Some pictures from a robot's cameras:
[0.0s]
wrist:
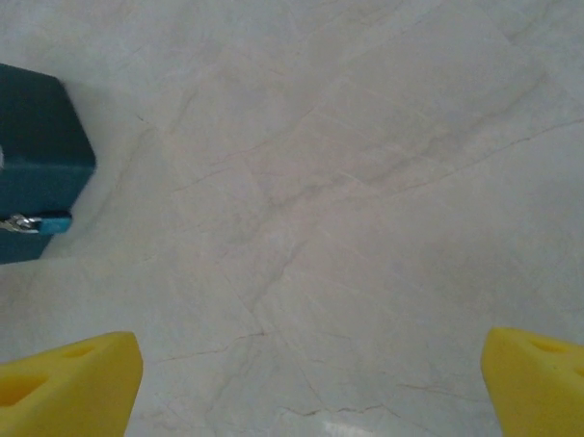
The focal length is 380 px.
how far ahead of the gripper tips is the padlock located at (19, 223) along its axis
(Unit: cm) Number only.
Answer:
23.4
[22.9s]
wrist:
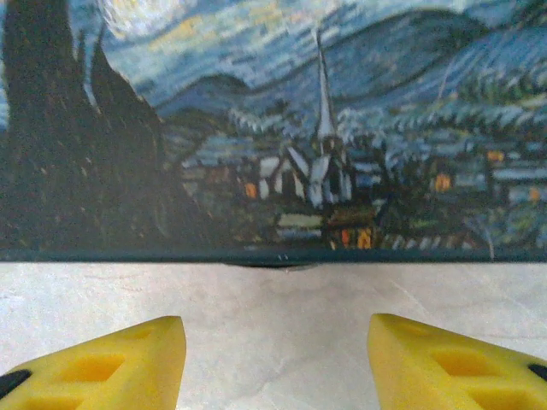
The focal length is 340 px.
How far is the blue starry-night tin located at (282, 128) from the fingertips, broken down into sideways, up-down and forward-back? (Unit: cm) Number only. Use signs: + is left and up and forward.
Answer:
[-0.1, +5.7, -0.1]
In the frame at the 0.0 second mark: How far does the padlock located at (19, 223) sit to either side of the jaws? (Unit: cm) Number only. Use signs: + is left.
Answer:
+26.4
